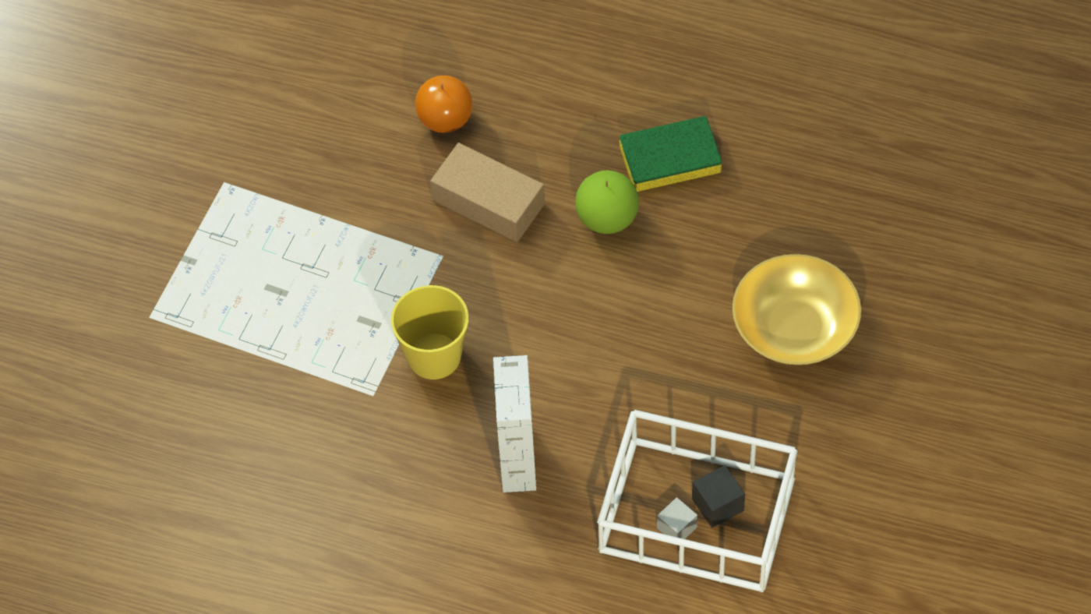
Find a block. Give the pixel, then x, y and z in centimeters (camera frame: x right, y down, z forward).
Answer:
[677,520], at (15.1, 24.4, 338.1)

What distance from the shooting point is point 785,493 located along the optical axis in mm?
3348

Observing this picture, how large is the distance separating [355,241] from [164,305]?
0.246 m

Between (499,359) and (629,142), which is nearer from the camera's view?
(499,359)

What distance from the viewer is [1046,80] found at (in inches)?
146.46

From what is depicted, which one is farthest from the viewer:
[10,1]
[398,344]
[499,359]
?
[10,1]

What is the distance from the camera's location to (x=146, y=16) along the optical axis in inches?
150.05

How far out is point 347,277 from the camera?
3599 mm

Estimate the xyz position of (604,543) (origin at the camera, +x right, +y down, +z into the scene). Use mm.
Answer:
(68, 271, 3394)

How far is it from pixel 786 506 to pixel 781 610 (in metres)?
0.129

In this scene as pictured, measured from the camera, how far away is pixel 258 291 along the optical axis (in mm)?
3593

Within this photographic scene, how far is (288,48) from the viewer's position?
12.397 ft

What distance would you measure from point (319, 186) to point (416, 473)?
0.424 m

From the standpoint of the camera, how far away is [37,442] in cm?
349.4

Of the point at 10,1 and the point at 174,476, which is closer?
the point at 174,476

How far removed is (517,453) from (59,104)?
0.816m

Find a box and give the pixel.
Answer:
[514, 423]

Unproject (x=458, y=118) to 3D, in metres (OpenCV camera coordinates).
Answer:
(-0.108, -0.234, 3.664)

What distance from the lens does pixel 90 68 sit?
3.771m
